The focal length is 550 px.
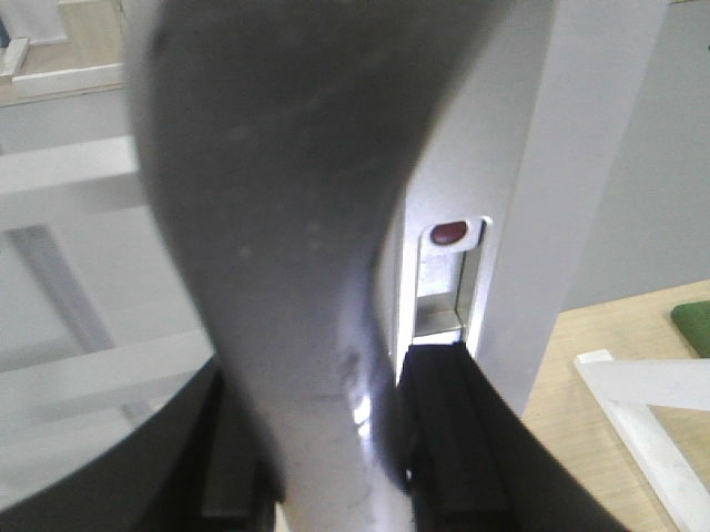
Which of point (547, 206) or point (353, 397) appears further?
point (547, 206)

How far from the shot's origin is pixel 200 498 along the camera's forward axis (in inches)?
3.10

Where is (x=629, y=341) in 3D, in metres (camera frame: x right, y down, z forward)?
(0.573, 0.203, 1.109)

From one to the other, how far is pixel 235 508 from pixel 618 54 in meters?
0.137

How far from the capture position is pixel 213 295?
0.061 meters

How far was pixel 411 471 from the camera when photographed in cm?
9.6

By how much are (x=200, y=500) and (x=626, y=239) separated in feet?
5.096

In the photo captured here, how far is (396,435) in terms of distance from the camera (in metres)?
0.095

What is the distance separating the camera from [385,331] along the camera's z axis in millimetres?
78

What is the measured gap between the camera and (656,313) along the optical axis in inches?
46.75

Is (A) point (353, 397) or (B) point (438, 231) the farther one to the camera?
(B) point (438, 231)

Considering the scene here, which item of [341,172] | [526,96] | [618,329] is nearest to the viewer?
[341,172]

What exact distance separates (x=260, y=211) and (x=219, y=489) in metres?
0.047

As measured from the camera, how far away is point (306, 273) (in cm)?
6.1

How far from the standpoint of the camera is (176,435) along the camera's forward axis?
0.259 feet

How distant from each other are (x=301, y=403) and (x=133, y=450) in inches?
0.95

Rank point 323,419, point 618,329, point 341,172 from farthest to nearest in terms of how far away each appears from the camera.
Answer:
point 618,329, point 323,419, point 341,172

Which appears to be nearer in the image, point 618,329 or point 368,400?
point 368,400

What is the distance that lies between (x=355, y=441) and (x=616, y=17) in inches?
4.63

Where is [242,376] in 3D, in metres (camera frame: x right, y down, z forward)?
(-0.013, 0.017, 0.071)

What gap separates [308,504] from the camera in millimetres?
94

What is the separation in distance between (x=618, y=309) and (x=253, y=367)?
131.2 centimetres

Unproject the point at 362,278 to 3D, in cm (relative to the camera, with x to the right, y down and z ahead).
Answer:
(0.2, 0.4, 6.3)
